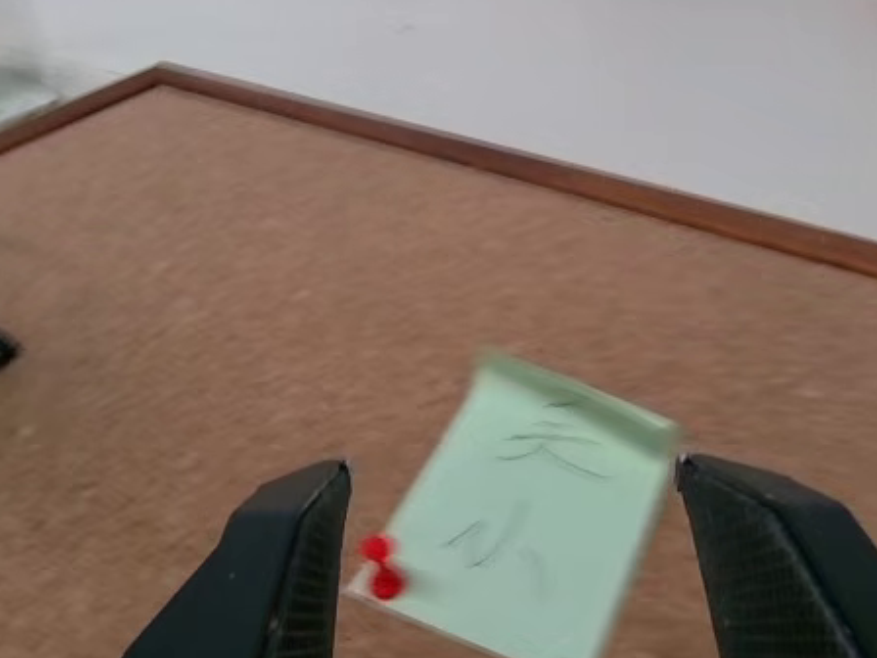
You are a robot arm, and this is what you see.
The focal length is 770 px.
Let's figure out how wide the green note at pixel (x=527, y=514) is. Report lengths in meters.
My estimate is 0.053 m.

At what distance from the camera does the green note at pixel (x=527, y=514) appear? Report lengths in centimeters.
The camera is 17.1 cm from the green note at pixel (x=527, y=514).

